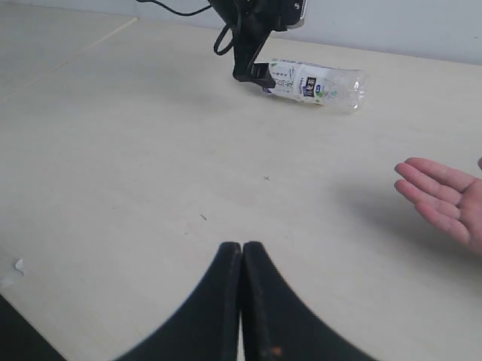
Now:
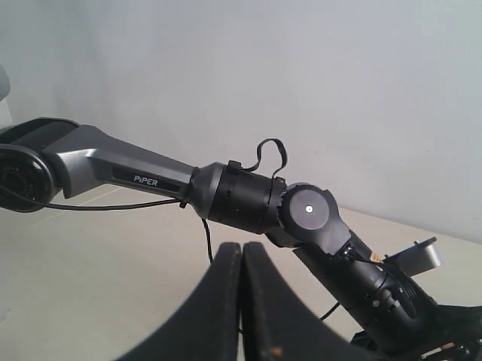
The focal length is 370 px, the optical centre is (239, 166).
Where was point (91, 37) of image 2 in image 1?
out of view
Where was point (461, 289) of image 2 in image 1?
[449, 117]
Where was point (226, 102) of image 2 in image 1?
out of view
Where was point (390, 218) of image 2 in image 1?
[376, 49]
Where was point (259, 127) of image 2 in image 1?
out of view
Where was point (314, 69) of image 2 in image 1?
out of view
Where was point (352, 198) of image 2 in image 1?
[334, 32]
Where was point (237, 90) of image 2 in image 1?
out of view
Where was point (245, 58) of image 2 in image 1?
out of view
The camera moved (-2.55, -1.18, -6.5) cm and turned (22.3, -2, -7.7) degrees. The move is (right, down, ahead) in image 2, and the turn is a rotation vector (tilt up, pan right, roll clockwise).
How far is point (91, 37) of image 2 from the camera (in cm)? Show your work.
Match in image 1: out of view, so can't triangulate
Depth by eye ≈ 109.5 cm
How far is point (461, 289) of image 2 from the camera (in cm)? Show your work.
Match in image 1: (449, 117)
Lens distortion: small
Without the rotation = (449, 117) rotated by (-22.3, 2, 7.7) degrees = (470, 296)
Parallax in x = 470 - 461 = 9 px, too small to triangulate
Depth by eye ≈ 57.8 cm
